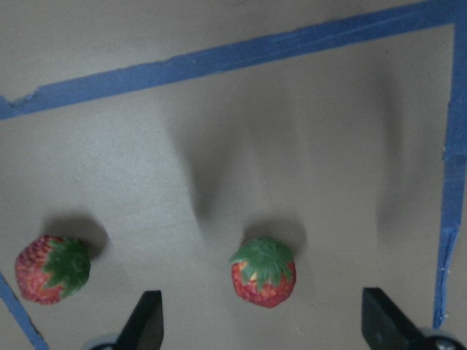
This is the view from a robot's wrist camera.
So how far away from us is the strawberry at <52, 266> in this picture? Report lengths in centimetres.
15.2 cm
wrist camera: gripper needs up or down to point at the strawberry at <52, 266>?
Up
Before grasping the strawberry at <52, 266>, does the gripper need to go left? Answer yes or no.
Yes
